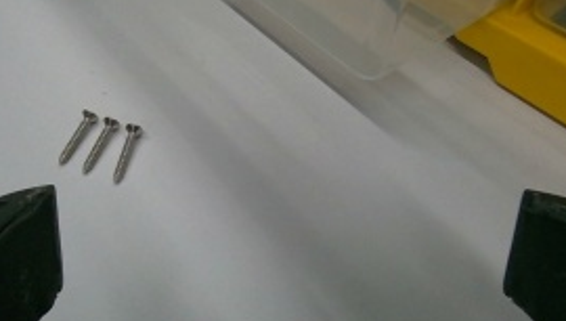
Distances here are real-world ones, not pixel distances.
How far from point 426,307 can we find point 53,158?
0.141m

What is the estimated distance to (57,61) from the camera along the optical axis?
19.8 centimetres

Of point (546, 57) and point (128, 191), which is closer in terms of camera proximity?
point (128, 191)

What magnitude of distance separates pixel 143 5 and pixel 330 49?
0.321ft

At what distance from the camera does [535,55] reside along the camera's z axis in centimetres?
18.7

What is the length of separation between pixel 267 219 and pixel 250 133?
0.130ft

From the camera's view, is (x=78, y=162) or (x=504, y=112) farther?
(x=504, y=112)

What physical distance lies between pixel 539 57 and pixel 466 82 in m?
0.029

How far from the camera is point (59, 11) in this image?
0.722ft

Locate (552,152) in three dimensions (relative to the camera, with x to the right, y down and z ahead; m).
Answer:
(0.103, -0.003, 0.187)

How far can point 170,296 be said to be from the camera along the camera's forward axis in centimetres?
13.8

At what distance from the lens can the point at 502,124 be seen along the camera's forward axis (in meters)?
0.193

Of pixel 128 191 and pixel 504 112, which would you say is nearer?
pixel 128 191

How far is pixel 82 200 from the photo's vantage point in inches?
6.14

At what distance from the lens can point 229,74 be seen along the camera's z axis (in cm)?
20.0

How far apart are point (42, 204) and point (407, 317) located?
0.361 feet

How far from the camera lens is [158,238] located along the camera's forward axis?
15.0cm

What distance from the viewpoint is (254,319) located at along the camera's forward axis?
13.6cm

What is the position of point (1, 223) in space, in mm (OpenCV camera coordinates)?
(-44, 10, 66)

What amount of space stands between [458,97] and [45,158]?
0.170 meters

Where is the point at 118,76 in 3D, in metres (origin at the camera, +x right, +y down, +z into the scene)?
(-0.073, -0.037, 0.195)
